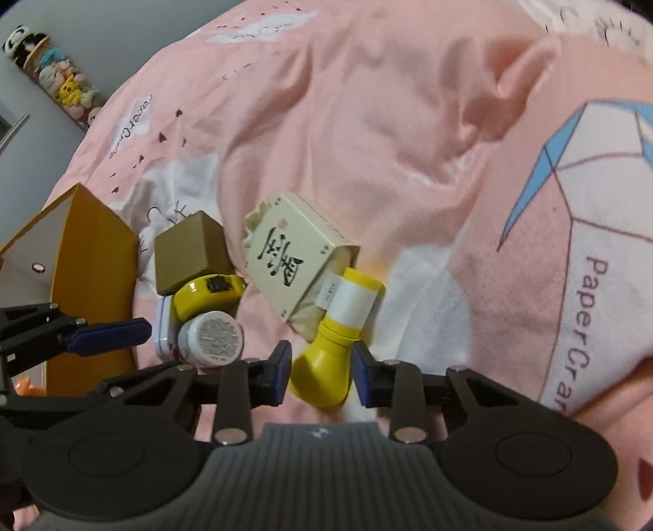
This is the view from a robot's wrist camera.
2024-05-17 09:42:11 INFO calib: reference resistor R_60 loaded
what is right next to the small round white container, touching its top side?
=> a yellow round case
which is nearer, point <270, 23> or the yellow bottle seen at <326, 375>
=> the yellow bottle seen at <326, 375>
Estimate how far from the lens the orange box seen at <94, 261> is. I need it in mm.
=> 238 millimetres
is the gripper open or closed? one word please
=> open
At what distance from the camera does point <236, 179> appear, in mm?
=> 248 millimetres
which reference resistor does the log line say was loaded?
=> the log says R_60 was loaded.
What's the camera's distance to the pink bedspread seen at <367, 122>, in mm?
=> 194 millimetres
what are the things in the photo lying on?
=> pink printed bedding
